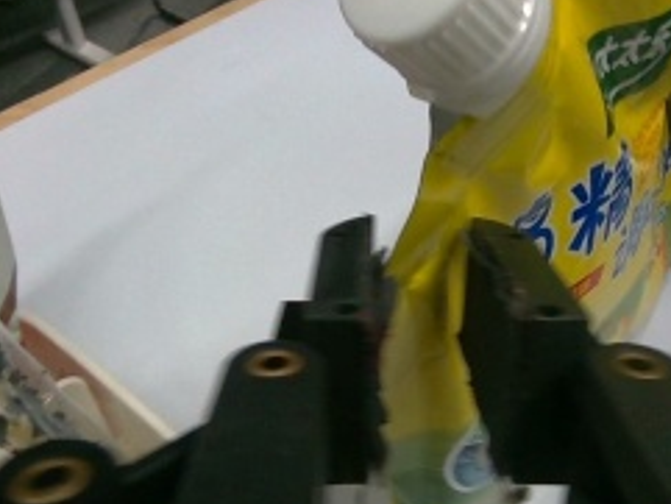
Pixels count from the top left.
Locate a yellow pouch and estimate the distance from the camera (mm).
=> [594, 96], 109 millimetres
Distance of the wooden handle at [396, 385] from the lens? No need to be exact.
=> I don't see any wooden handle in this image.
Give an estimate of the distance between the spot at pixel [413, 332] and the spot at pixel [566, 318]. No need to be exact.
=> 40 millimetres
